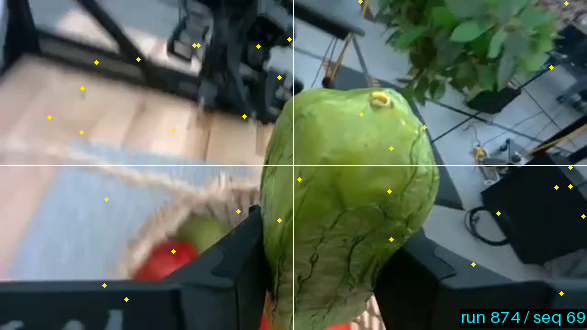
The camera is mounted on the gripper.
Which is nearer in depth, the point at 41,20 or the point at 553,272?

The point at 41,20.

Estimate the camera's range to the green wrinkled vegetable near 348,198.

6.4 centimeters.

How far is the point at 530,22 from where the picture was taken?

35.0 centimeters.

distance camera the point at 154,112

55.1 centimeters.

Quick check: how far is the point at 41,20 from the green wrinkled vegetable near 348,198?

74.8 centimeters.

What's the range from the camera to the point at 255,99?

36.9 centimeters.

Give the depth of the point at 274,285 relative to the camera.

8.4 centimeters.

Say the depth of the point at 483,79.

38.2 centimeters.

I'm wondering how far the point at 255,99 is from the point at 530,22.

34.1 centimeters.

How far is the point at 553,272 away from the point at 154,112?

279.5 centimeters.

